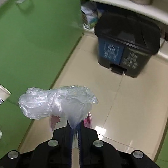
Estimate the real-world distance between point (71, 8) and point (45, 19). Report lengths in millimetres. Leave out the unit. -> 283
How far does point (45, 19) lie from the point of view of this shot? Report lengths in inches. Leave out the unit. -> 22.4
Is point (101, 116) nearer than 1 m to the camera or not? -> Yep
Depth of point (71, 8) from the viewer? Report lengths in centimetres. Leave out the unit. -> 75.3
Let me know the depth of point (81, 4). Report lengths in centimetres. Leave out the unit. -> 89.9
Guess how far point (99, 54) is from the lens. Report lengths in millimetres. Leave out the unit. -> 902
